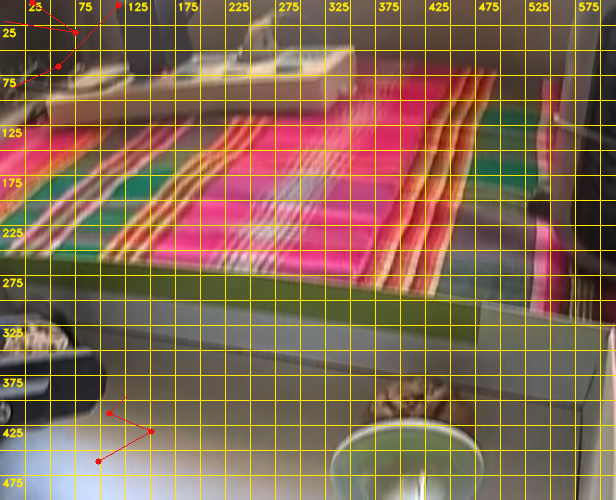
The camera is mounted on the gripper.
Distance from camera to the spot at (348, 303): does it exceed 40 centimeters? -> no
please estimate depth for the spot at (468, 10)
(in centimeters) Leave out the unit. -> 45.6
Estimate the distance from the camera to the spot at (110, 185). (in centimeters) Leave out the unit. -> 33.5
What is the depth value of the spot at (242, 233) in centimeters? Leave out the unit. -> 26.1
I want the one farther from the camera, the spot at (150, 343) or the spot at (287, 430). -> spot at (150, 343)
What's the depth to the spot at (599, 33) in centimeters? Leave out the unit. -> 16.0
